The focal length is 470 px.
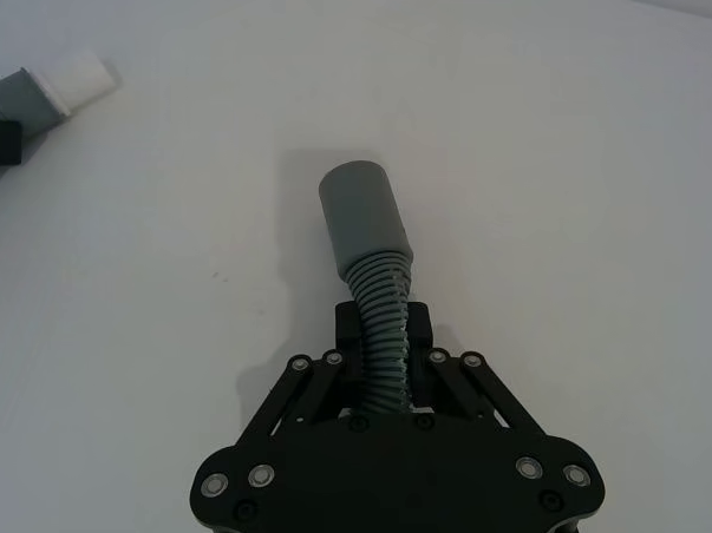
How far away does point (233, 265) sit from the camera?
0.655ft

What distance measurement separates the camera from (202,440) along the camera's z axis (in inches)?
6.57

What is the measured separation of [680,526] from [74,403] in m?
0.212

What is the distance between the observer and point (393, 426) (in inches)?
4.45

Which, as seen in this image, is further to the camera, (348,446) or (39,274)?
(39,274)

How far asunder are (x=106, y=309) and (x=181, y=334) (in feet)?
0.114

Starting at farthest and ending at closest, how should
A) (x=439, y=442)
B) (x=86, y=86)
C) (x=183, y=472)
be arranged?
(x=86, y=86)
(x=183, y=472)
(x=439, y=442)

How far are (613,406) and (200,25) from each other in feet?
0.871

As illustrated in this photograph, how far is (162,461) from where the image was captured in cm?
16.4

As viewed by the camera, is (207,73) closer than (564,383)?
No

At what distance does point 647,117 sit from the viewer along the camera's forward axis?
8.89 inches

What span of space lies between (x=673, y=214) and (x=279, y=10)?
0.732 feet

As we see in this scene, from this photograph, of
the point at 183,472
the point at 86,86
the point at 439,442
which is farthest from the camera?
the point at 86,86

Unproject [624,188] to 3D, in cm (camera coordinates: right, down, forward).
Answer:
(12.4, -3.6, 21.1)

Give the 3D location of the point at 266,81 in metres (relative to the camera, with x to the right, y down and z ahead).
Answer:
(-0.045, -0.093, 0.233)

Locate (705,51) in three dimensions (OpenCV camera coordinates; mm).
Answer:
(185, -114, 239)

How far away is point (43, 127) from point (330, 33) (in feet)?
0.483

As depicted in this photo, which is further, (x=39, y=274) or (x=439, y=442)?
(x=39, y=274)

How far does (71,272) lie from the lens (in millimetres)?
200

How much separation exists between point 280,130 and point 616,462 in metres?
0.193

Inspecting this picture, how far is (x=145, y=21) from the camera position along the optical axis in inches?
9.86

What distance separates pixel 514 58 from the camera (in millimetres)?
239

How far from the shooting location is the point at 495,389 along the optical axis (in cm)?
14.0
